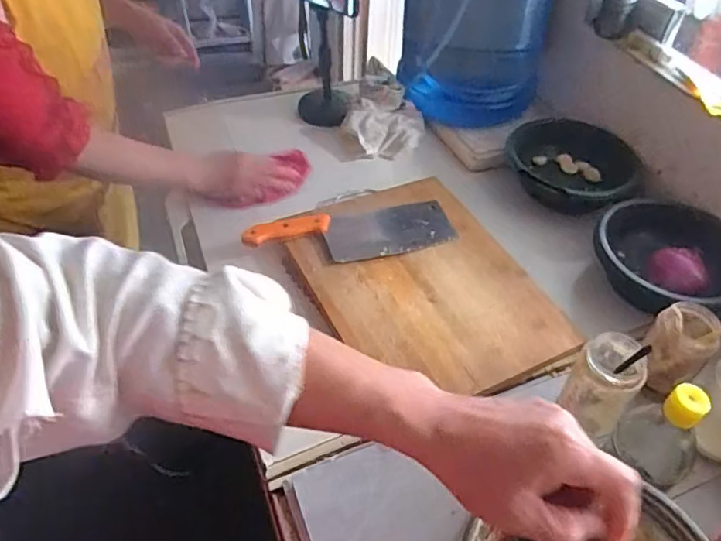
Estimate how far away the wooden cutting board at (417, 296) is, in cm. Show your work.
Edge pixels: (337, 203), (508, 388)
True span ≈ 34.1 cm
Apparent span = √((508 − 337)² + (388 − 203)²) = 252 px
Focal length ≈ 580 px
Depth = focal length × true span ÷ apparent span = 580 × 34.1 ÷ 252 = 78.5 cm
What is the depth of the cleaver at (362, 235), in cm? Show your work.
Edge pixels: (246, 244), (449, 221)
True span ≈ 28.9 cm
Apparent span = √((449 − 246)² + (244 − 221)²) = 204 px
Depth = focal length × true span ÷ apparent span = 580 × 28.9 ÷ 204 = 82.2 cm
